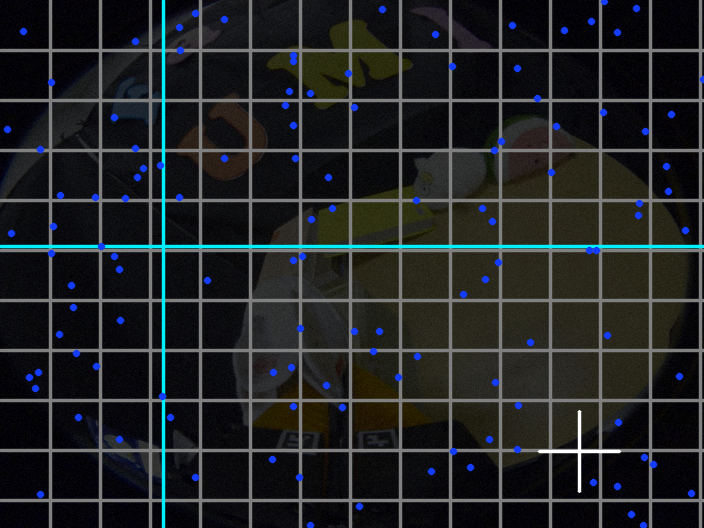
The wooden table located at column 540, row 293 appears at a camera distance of 28.4 cm.
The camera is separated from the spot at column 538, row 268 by 31.1 cm.
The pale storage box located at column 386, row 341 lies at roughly 27.9 cm from the camera.
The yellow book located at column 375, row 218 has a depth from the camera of 52.8 cm.
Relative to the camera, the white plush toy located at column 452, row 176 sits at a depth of 45.2 cm.
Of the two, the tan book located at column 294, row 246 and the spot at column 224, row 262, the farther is the spot at column 224, row 262.
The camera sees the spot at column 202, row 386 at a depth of 63.0 cm.
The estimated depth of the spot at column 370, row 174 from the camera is 72.7 cm.
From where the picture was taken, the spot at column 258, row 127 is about 58.2 cm away.
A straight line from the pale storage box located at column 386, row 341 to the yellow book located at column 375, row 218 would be 33.8 cm long.
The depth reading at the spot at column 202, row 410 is 57.8 cm.
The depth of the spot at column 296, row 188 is 75.4 cm.
